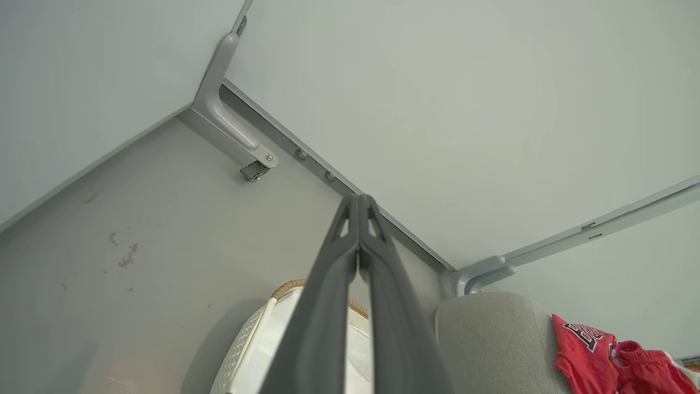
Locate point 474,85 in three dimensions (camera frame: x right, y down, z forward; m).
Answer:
(0.256, -0.211, 0.543)

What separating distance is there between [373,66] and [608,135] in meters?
0.531

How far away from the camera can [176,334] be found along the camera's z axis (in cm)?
39.9

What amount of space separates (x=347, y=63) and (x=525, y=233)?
68.5cm

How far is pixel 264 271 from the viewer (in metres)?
0.546

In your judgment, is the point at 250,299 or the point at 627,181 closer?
the point at 250,299

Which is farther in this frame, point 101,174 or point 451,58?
point 451,58

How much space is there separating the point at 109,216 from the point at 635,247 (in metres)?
1.255

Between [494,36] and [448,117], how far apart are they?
174 mm

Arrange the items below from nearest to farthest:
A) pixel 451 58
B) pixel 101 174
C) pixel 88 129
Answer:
pixel 88 129, pixel 101 174, pixel 451 58

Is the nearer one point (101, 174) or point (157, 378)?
point (157, 378)

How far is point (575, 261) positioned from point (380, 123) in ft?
2.459

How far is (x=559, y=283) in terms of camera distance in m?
0.871

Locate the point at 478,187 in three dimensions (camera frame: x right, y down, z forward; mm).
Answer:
(336, -1, 697)

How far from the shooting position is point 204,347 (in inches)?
16.35

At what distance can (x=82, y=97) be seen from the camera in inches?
10.23

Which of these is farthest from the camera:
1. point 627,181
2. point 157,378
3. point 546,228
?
point 546,228

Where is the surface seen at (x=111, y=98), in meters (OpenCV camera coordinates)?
(-0.284, -0.106, 0.304)

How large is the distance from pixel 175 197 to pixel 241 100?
0.321 metres

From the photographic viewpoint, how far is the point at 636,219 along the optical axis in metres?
0.672

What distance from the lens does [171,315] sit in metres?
0.407

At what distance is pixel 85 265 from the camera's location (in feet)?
1.204

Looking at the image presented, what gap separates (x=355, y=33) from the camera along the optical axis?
52.2cm
